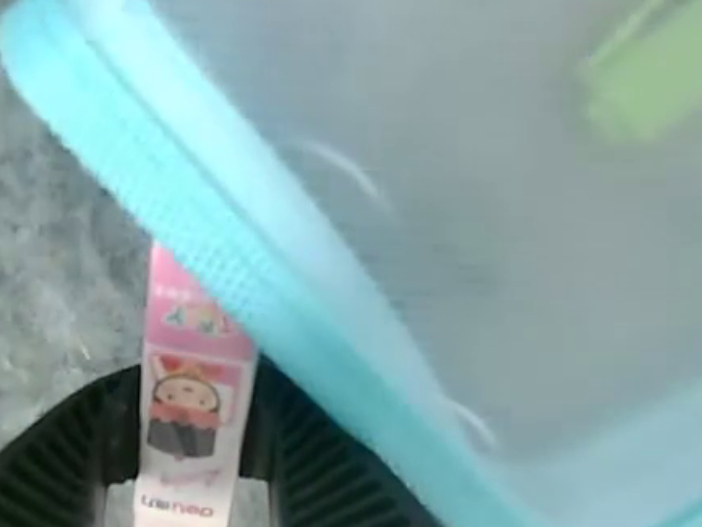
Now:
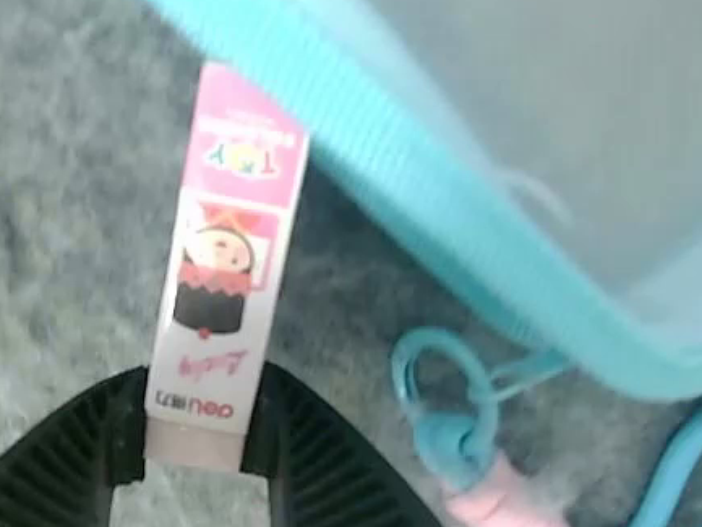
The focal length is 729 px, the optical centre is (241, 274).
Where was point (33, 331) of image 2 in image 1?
[106, 268]
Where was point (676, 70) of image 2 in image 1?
out of view
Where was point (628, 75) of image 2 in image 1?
out of view
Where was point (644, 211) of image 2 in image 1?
out of view
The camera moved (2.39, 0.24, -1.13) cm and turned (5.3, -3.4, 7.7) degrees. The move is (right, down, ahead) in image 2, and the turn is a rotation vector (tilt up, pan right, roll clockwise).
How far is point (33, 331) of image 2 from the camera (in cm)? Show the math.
Match in image 1: (106, 268)
Lens distortion: small
With the camera's turn undone = (106, 268) rotated by (-5.3, 3.4, -7.7) degrees = (155, 350)
Shift in x = 155 − 33 = 122 px
Pixels from centre = 155 − 241 = -86 px
Depth = (focal length × move right − pixels from centre × move ahead) ÷ shift = (729 × 2.39 − (-86) × (-1.13)) ÷ 122 = (1742.31 − 97.18) ÷ 122 = 1645.13 ÷ 122 = 13.5 cm
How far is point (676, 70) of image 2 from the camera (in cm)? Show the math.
Match in image 1: out of view, so can't triangulate
Estimated depth ≈ 12.0 cm
